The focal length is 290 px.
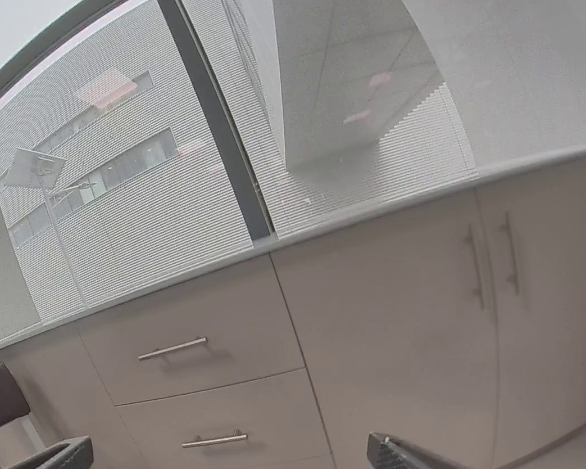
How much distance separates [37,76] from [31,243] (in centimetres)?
80.4

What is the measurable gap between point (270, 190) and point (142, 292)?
2.087 ft

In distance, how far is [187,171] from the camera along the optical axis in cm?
100.5

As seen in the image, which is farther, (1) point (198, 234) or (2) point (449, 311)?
(1) point (198, 234)

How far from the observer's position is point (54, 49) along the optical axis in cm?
96.5

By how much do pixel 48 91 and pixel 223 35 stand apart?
2.680ft

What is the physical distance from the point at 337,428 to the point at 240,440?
7.84 inches

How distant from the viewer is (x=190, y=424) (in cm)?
50.0

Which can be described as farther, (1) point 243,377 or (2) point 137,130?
(2) point 137,130

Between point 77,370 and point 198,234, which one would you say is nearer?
point 77,370

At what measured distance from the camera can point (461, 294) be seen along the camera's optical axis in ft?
1.606

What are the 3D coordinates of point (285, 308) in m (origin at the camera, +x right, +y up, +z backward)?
(-0.010, -0.124, -0.487)

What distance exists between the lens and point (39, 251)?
99.0 centimetres

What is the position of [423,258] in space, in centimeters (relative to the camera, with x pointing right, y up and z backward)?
(22.0, -3.4, -48.5)

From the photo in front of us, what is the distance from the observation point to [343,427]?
1.652 feet

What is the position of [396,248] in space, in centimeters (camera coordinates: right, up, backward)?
(17.0, -2.0, -48.4)

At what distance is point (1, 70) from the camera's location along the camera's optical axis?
87.1cm

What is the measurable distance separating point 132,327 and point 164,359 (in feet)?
0.301

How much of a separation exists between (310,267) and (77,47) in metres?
1.403

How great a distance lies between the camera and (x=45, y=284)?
0.995 meters

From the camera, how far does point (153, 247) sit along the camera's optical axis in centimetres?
99.0
